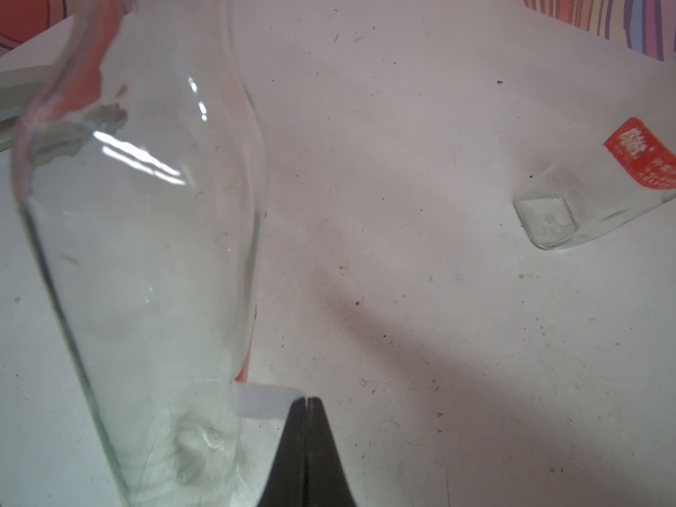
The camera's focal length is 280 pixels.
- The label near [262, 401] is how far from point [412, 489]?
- approximately 11.2 centimeters
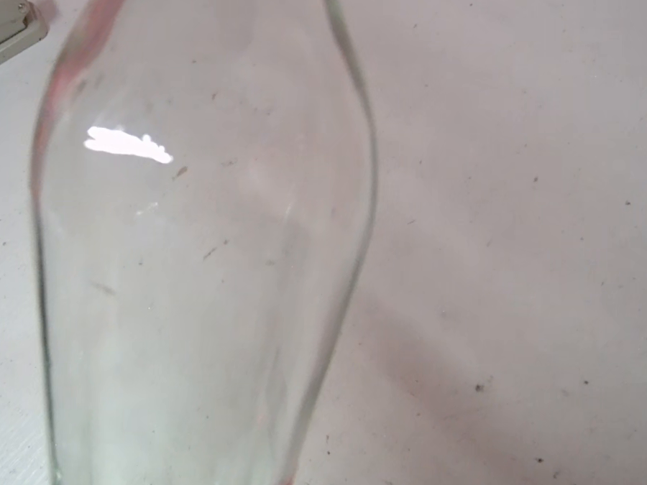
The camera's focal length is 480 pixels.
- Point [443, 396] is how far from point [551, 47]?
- approximately 18.5 centimeters
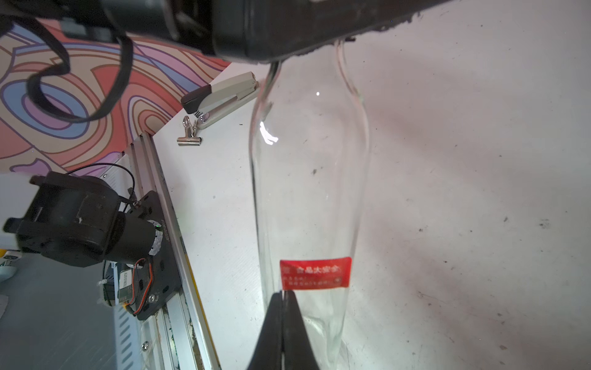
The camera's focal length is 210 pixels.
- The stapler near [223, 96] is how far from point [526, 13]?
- approximately 44.4 centimeters
